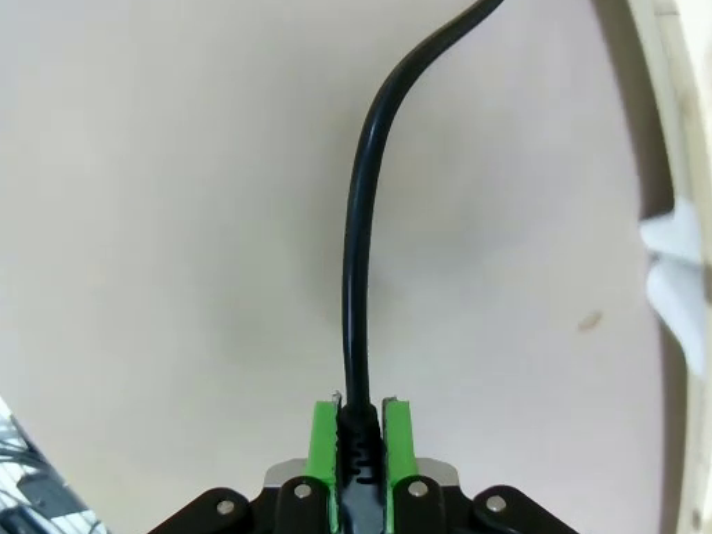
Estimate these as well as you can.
The camera is separated from the point at [183, 53] by eight inches.
The point at [472, 79] has a depth from the camera of eight inches.
Measured in 3D, the distance from the point at [183, 53] to the point at [505, 198] is six inches.
A straight line from the point at [82, 433] to the point at [176, 209] would be six inches long.
The point at [505, 198] appears at a camera distance of nine inches.
The scene depth at the point at [600, 403] is eleven inches.
Between the point at [549, 175] and the point at [82, 433], the lens is nearest to the point at [549, 175].
The point at [176, 209] appears at a camera distance of nine inches.
